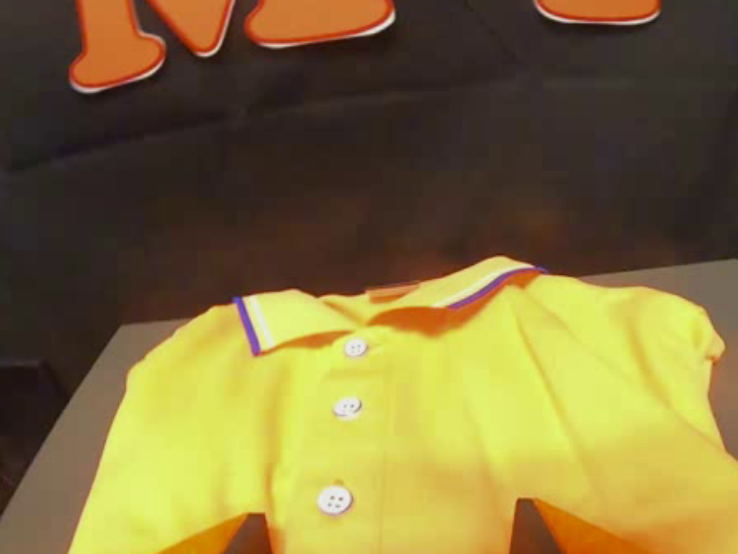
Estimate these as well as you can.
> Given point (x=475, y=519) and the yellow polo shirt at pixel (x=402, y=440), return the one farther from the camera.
The yellow polo shirt at pixel (x=402, y=440).
